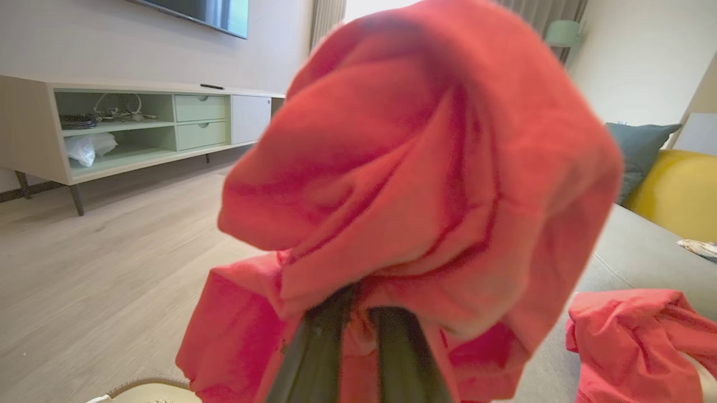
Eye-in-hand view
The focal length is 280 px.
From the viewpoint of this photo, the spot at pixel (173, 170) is 172 centimetres away.
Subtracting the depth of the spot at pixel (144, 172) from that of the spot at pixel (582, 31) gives 110 centimetres.
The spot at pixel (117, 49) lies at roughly 132 centimetres from the camera.
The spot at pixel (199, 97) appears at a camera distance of 149 centimetres.
